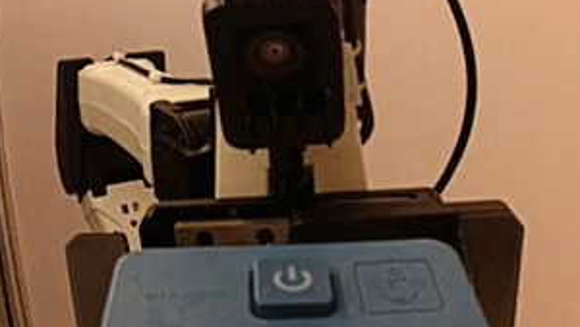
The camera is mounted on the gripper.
- the power button width: 1.2 cm
- depth to the power button: 10.1 cm
